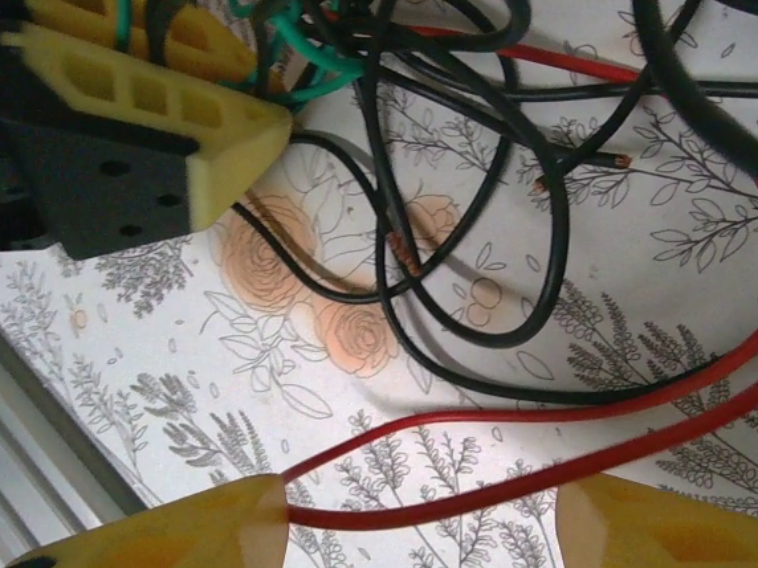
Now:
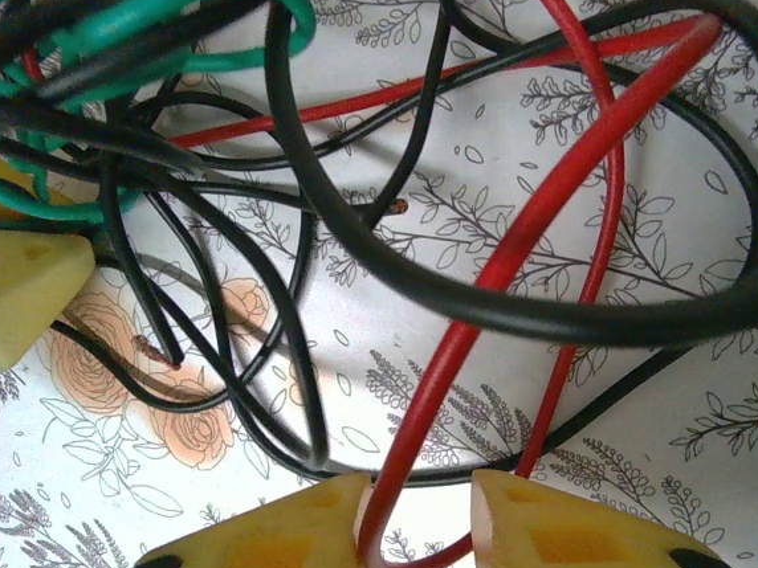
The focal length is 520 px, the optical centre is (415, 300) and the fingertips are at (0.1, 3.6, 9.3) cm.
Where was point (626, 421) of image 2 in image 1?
out of view
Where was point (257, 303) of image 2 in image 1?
[448, 221]
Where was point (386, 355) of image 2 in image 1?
[578, 285]
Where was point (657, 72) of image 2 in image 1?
out of view
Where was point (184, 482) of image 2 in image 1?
[339, 387]
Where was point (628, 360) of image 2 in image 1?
out of view
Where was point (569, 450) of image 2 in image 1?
out of view
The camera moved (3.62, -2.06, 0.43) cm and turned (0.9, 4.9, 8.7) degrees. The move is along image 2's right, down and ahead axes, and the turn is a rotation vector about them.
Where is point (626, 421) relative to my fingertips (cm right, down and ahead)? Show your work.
Match in image 1: out of view, so can't triangulate
Estimated depth: about 11.2 cm
Right of the camera = (x - centre x) * depth / focal length = (626 - 415) * 11.2 / 520 = 4.5 cm
Down from the camera = (y - centre y) * depth / focal length = (421 - 300) * 11.2 / 520 = 2.6 cm
From the fingertips = (right, down, depth) - fingertips = (4.5, 2.6, 11.2) - (0.1, 3.6, 9.3) = (4.4, -1.0, 1.9) cm
If I closed now, would that point be between the fingertips? no
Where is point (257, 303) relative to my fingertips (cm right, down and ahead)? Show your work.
Match in image 1: (448, 221)
Lens distortion: small
Without the rotation = (448, 221) rotated by (-0.9, -4.9, -8.7) degrees = (392, 229)
Shift in x = 392 - 257 = 135 px
Pixels from centre = 392 - 415 = -23 px
Depth = (focal length * move right - pixels from centre * move ahead) / shift = (520 * 3.62 - (-23) * 0.43) / 135 = (1882.4 - (-9.89)) / 135 = 1892.29 / 135 = 14.0 cm
Right of the camera = (x - centre x) * depth / focal length = (257 - 415) * 14.0 / 520 = -4.3 cm
Down from the camera = (y - centre y) * depth / focal length = (303 - 300) * 14.0 / 520 = 0.1 cm
From the fingertips = (right, down, depth) - fingertips = (-4.3, 0.1, 14.0) - (0.1, 3.6, 9.3) = (-4.4, -3.5, 4.7) cm
If I closed now, would that point be between the fingertips? no
